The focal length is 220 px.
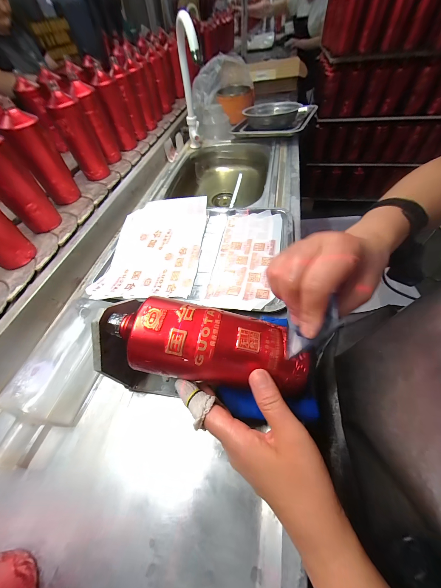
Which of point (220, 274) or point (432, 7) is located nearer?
point (220, 274)

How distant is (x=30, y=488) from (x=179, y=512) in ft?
0.625

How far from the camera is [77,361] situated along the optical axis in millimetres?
303

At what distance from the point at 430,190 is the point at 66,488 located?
1.943ft

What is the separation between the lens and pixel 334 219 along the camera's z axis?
114.5 cm

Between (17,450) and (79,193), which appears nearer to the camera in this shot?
(17,450)

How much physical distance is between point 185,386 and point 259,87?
1.377 metres

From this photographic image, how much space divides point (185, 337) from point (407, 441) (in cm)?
19.6

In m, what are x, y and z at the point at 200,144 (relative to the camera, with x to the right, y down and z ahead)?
(-0.077, -0.571, 0.834)

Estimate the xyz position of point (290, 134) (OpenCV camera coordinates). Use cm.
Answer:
(23.1, -52.7, 72.3)

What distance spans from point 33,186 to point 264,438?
64.8 cm

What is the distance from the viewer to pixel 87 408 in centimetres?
31.2

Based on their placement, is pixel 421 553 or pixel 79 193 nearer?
pixel 421 553

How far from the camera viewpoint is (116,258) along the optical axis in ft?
1.554

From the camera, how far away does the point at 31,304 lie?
1.307ft

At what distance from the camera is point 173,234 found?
0.512 m

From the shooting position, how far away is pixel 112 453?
0.919ft

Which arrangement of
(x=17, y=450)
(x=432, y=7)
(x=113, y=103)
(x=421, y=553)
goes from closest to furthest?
1. (x=421, y=553)
2. (x=17, y=450)
3. (x=113, y=103)
4. (x=432, y=7)

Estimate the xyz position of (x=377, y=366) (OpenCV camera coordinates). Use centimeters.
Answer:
(15.4, 7.1, 21.5)

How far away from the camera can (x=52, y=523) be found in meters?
0.248

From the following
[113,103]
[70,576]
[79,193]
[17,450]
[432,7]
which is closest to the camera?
[70,576]

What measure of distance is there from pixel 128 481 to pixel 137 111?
1053 mm

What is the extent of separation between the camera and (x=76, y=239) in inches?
19.16
